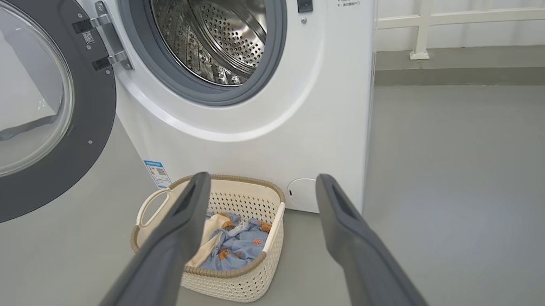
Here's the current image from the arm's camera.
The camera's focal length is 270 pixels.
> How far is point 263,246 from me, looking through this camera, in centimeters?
approx. 51.5 centimeters
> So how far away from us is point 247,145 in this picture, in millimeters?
approx. 557 millimeters
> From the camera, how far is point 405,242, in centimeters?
approx. 55.8 centimeters
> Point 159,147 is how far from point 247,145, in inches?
approx. 9.8 inches
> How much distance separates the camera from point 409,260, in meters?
approx. 0.528 meters
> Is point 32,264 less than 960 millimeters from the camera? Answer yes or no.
yes
